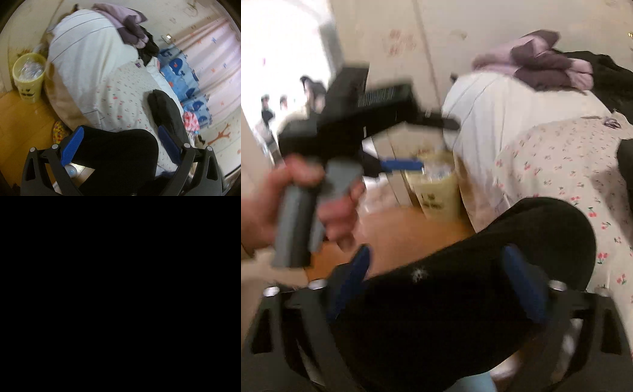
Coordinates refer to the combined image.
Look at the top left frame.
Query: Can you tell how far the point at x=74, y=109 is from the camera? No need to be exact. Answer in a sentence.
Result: The photo places the point at x=74, y=109 at a depth of 37 centimeters.
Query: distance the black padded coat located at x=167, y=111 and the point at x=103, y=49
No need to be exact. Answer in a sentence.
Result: The estimated distance from the point at x=103, y=49 to the black padded coat located at x=167, y=111 is 32 centimeters.
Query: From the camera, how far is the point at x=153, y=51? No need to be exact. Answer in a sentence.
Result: The photo places the point at x=153, y=51 at a depth of 79 centimeters.
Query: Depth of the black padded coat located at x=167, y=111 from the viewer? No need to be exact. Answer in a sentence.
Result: From the viewpoint of this photo, the black padded coat located at x=167, y=111 is 32 centimeters away.
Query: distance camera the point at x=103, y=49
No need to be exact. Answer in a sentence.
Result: The point at x=103, y=49 lies at roughly 27 centimeters from the camera.
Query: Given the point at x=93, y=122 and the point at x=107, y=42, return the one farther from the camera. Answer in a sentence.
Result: Between the point at x=93, y=122 and the point at x=107, y=42, the one lying at greater depth is the point at x=93, y=122.
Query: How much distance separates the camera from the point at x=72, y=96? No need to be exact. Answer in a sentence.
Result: Along the camera's viewing axis, the point at x=72, y=96 is 31 centimeters out.
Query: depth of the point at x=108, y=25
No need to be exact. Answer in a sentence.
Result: The point at x=108, y=25 is at a depth of 26 centimeters.
